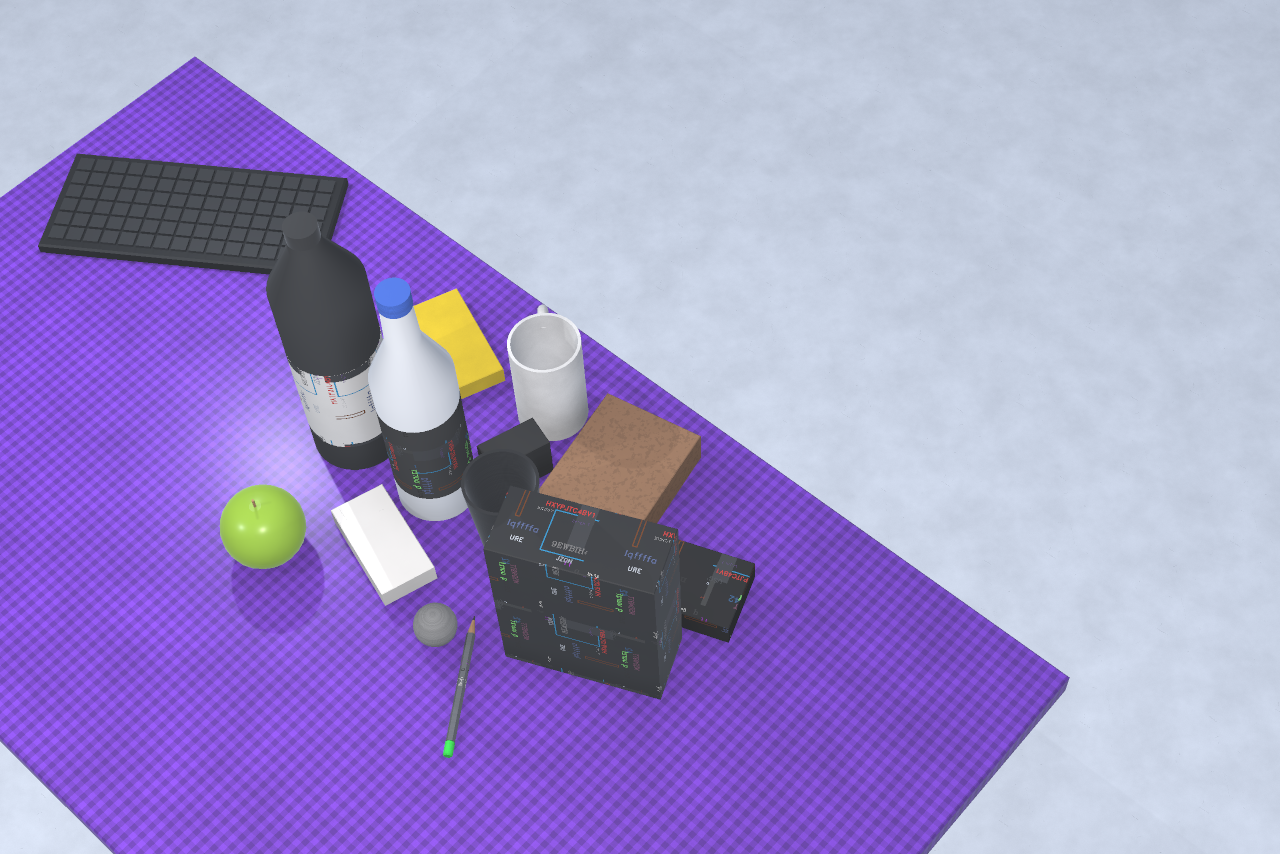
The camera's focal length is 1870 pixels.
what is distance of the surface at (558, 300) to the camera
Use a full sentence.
The distance from the camera to the surface at (558, 300) is 2.67 m.
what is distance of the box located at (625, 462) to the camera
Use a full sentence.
The distance from the camera to the box located at (625, 462) is 1.75 m.
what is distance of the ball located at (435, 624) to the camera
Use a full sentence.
The distance from the camera to the ball located at (435, 624) is 1.66 m.
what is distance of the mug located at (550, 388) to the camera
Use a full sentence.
The distance from the camera to the mug located at (550, 388) is 1.74 m.
